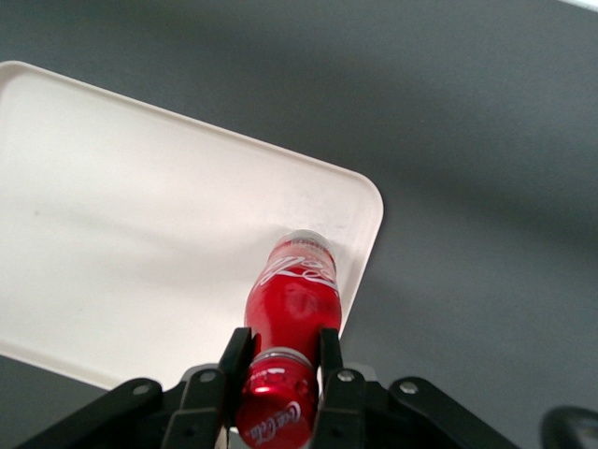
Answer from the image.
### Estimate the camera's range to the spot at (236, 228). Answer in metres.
It's roughly 0.340 metres from the lens.

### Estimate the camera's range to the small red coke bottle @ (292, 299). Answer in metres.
It's roughly 0.154 metres from the lens.

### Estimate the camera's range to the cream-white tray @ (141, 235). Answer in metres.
It's roughly 0.342 metres from the lens.

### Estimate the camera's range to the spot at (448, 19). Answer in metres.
It's roughly 0.323 metres from the lens.

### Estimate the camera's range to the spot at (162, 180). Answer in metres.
It's roughly 0.337 metres from the lens.

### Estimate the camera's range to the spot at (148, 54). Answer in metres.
It's roughly 0.329 metres from the lens.

